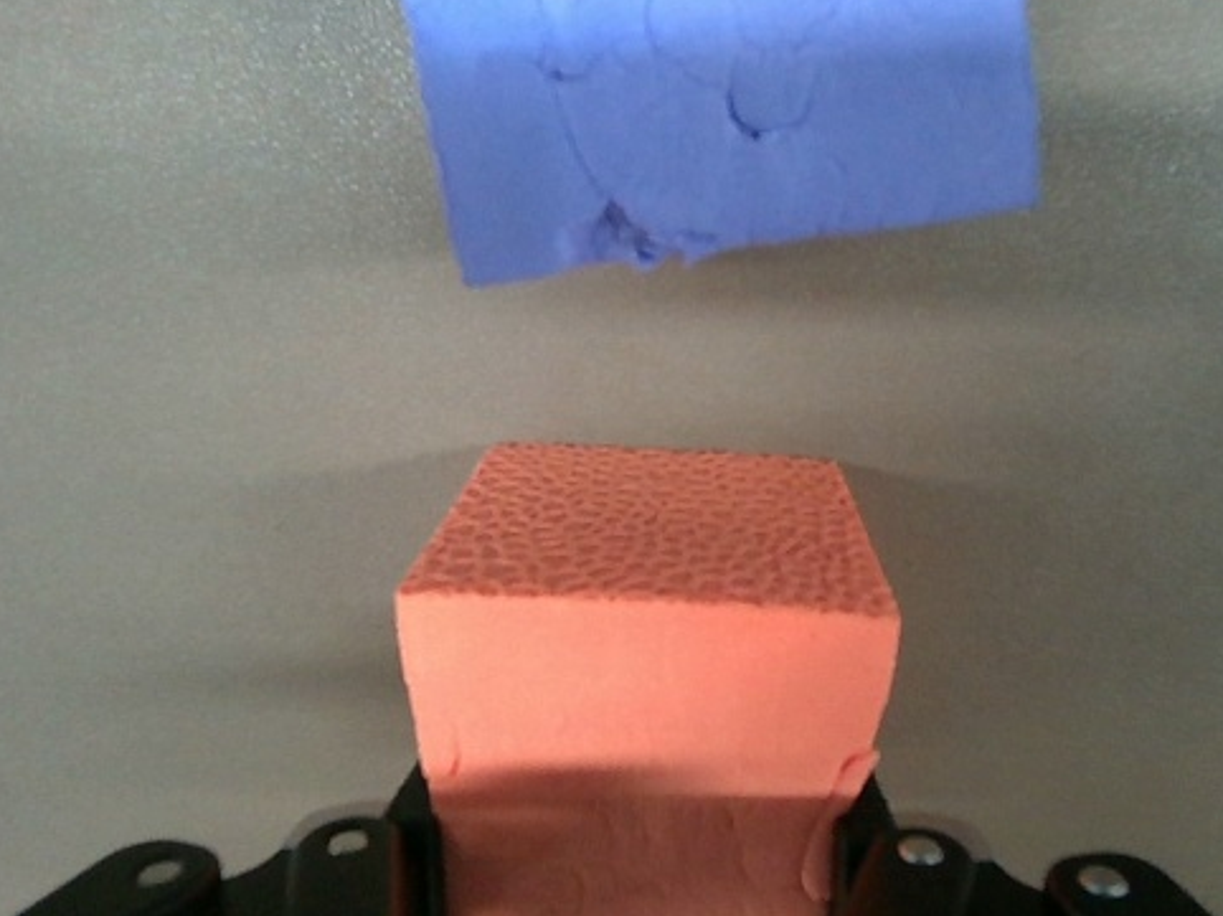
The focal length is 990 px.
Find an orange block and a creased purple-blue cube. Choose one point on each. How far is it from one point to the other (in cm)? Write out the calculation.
Orange block: at (643, 693), depth ≈ 11.3 cm
Creased purple-blue cube: at (709, 24), depth ≈ 9.6 cm
Gap across the image ≈ 7.1 cm
Depth gap = 11.3 − 9.6 = 1.7 cm
Distance = √(gap across the image² + depth gap²) = √(7.1² + 1.7²) = 7.3 cm
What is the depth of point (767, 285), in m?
0.16
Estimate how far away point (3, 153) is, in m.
0.15
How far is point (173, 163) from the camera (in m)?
0.15
